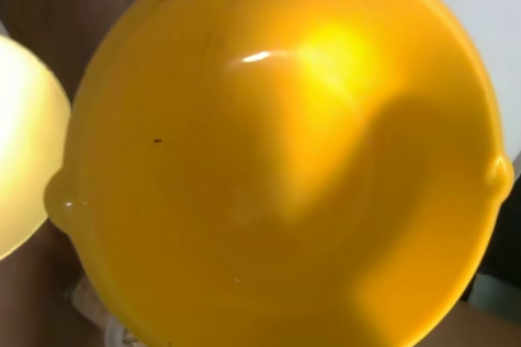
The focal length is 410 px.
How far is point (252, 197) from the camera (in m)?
0.086
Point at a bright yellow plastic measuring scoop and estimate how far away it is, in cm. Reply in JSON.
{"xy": [278, 181], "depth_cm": 8.6}
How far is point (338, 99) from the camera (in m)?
0.083
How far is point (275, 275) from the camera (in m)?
0.087
